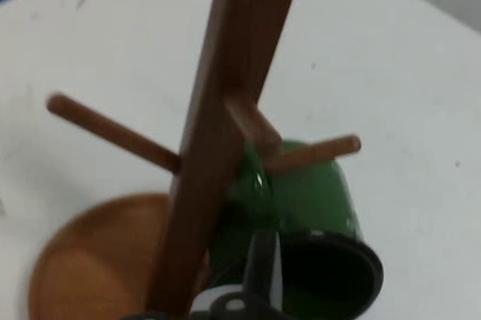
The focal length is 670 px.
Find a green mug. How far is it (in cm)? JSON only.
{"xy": [331, 272], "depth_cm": 36.0}
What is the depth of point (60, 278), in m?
0.386
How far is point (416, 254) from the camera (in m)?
0.495
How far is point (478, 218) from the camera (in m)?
0.539
